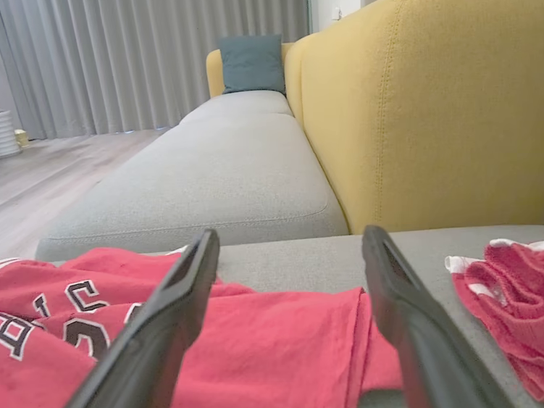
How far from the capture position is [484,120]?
486 millimetres

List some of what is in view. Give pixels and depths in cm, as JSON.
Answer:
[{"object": "red hem", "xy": [285, 348], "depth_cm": 23.2}]

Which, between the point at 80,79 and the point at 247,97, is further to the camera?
the point at 80,79

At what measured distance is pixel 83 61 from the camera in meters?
3.510

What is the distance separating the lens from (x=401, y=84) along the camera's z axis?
482 mm

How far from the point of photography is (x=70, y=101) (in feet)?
11.969

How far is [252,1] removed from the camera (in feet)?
10.922

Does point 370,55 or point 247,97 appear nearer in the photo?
point 370,55

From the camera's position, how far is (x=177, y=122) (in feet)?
12.249

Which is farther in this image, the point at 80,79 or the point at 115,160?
the point at 80,79

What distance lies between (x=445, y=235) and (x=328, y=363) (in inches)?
11.27

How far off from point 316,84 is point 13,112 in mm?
3811

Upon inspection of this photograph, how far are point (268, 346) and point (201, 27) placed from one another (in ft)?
12.101

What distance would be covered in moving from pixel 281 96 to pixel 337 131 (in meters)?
1.783

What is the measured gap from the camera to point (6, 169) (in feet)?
8.684

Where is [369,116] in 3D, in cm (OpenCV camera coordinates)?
(14.4, -13.0, 52.7)

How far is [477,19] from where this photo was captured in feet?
1.469

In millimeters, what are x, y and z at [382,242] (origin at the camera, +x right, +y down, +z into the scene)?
(31, 11, 98)
